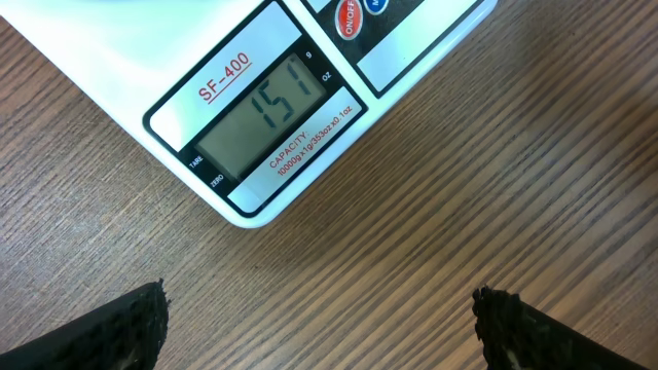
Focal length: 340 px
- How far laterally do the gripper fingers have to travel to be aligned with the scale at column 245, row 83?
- Left by 0.031m
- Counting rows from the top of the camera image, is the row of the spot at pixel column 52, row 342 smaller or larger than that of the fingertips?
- Larger
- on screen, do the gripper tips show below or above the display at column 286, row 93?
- Below
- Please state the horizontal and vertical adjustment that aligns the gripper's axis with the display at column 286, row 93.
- Left by 0.016m and up by 0.048m
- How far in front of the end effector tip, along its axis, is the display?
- 0.060m
